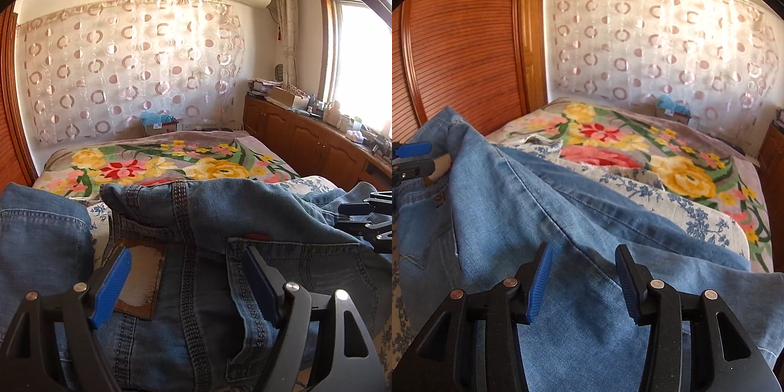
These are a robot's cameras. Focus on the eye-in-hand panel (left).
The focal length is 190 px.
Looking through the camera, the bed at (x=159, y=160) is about 96.0 cm away.
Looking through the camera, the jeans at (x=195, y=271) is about 14.9 cm away.
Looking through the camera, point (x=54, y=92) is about 115.3 cm away.
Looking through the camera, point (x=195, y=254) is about 15.9 cm away.
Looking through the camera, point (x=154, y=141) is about 111.6 cm away.
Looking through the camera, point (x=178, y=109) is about 176.7 cm away.
